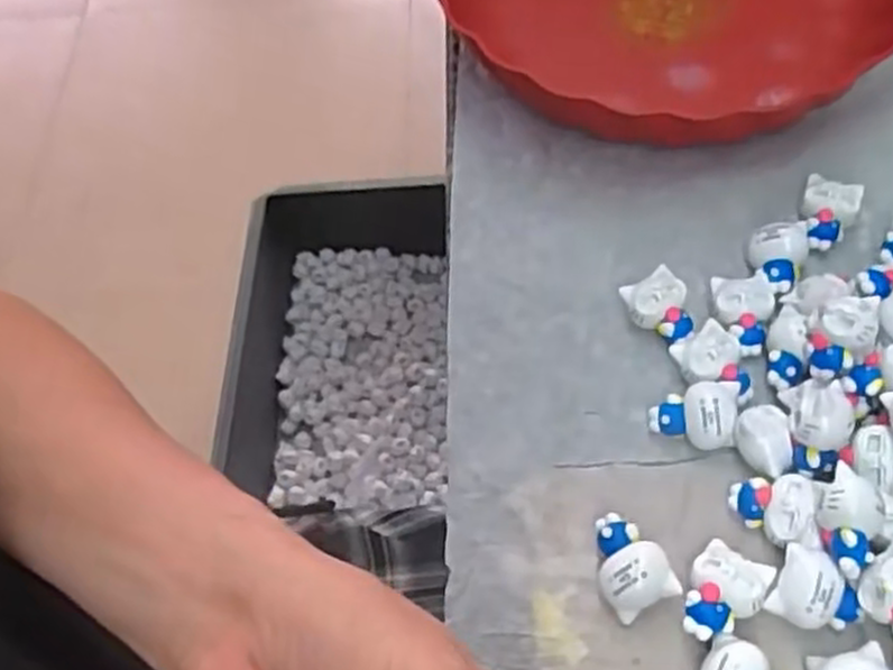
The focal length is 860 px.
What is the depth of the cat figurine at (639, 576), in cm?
30.6
